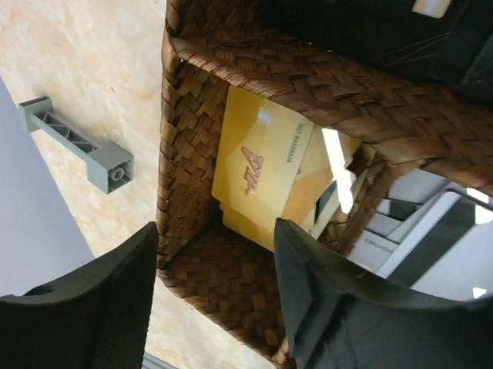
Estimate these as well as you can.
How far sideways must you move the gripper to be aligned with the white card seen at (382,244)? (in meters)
0.089 to the right

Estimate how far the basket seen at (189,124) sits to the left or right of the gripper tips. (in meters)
0.016 to the left

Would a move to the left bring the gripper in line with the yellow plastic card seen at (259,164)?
no

